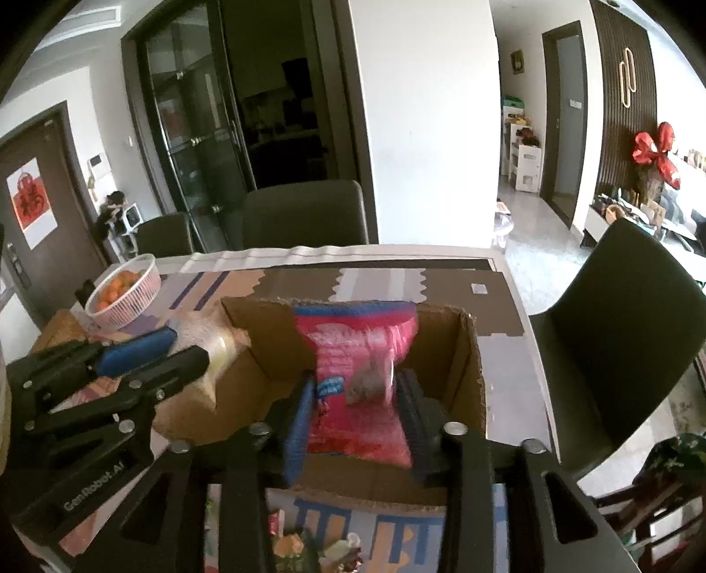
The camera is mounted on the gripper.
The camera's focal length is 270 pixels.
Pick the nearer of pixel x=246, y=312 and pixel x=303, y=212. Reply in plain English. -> Between pixel x=246, y=312 and pixel x=303, y=212, the one more in the foreground is pixel x=246, y=312.
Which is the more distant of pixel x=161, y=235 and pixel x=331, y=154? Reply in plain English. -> Comparing pixel x=161, y=235 with pixel x=331, y=154, the object at greater depth is pixel x=331, y=154.
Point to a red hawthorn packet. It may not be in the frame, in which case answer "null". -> x=357, y=353
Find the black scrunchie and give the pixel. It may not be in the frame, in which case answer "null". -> null
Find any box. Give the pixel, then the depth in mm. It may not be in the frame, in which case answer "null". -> x=468, y=353, 184 millimeters
